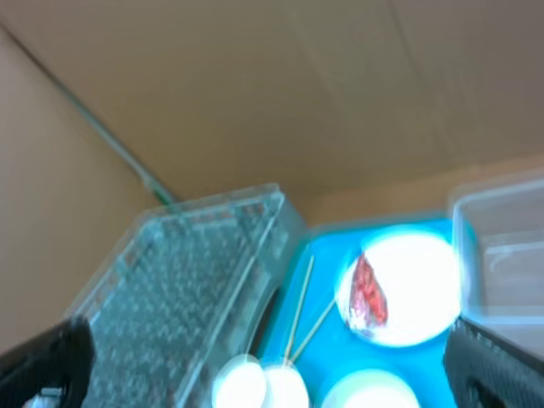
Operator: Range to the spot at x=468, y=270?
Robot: Its depth is about 44 centimeters.
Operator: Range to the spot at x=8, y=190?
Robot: Its depth is about 86 centimeters.
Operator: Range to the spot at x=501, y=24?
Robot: Its depth is about 49 centimeters.
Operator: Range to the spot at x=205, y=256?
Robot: Its depth is about 84 centimeters.
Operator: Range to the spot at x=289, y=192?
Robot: Its depth is about 89 centimeters.
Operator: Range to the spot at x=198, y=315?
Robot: Its depth is about 70 centimeters.
